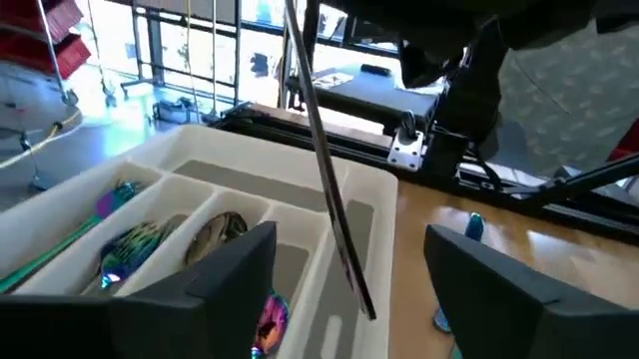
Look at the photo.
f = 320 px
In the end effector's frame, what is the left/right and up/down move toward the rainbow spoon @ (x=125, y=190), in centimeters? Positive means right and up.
(-21.1, -6.4)
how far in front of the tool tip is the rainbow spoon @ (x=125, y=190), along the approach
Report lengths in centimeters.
20.6
